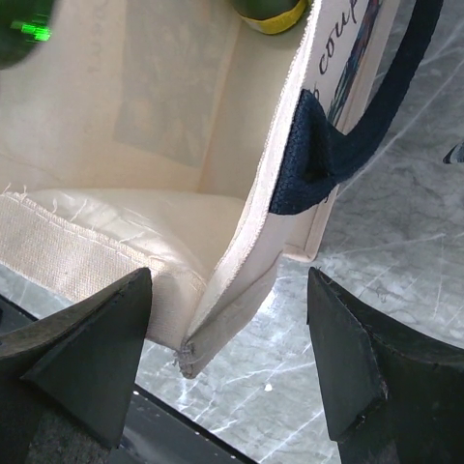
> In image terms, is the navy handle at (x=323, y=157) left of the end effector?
no
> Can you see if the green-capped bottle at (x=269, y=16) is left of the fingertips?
no
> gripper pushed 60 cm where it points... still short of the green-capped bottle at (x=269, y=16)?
no
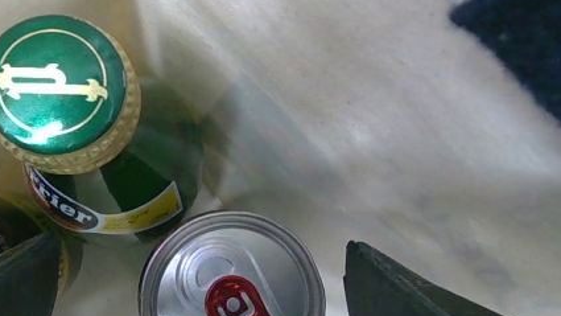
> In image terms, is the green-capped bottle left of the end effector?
yes
